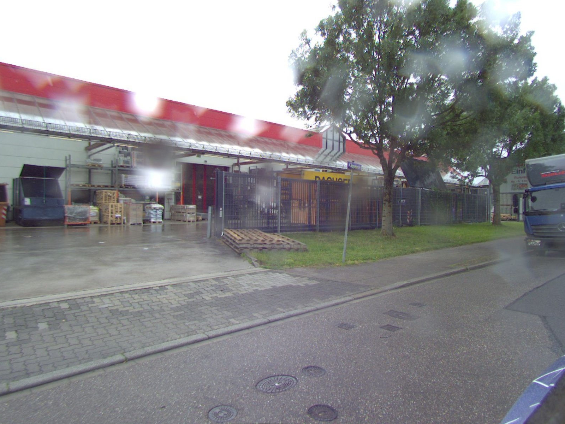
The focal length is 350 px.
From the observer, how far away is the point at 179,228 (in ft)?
80.0

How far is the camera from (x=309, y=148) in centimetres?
3778

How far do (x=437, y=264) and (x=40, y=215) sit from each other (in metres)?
17.8

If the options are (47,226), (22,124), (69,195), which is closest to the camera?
(22,124)

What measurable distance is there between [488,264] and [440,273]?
2.91m

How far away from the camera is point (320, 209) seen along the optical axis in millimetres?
18418

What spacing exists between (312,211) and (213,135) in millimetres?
15200

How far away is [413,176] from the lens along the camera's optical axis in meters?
25.1

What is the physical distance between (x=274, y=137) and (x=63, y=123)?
59.6ft

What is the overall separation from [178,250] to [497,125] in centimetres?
1232

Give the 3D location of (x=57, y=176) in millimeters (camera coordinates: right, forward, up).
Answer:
(-14134, 21194, 2135)

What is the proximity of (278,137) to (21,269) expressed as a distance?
28973 mm

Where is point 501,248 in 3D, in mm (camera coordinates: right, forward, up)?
(8474, 14131, -1369)

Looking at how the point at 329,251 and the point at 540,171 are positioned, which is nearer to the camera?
the point at 329,251

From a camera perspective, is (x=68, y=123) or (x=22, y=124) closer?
(x=22, y=124)

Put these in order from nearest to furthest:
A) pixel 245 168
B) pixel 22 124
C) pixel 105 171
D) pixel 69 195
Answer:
pixel 22 124 → pixel 69 195 → pixel 105 171 → pixel 245 168

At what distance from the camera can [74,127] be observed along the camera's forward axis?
21.8 metres

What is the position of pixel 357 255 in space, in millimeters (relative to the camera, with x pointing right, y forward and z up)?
(2148, 10312, -1222)

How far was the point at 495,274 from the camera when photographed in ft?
28.5

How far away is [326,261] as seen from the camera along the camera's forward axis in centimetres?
926

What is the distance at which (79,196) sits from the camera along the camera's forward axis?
21625 mm

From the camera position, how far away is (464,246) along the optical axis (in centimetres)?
1476

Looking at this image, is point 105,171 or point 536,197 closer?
point 536,197
